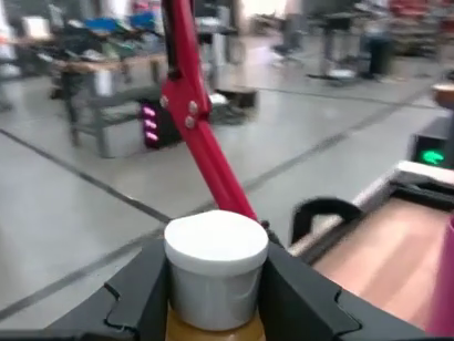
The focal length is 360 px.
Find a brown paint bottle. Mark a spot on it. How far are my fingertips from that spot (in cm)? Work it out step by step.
Where the fingertips would meet: pixel (212, 265), depth ~ 11.0 cm
Brown paint bottle: pixel (215, 239), depth ~ 9.4 cm
Ahead = object depth - fingertip depth = 9.4 - 11.0 = -1.6 cm
Right of the fingertips ~ -0.1 cm
Down from the fingertips ~ -0.9 cm
Total distance = sqrt(ahead**2 + right**2 + down**2) = sqrt((-1.6)**2 + (-0.1)**2 + (-0.9)**2) = 1.8 cm
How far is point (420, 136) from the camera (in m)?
1.847
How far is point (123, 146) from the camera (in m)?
3.602
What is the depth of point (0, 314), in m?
1.650
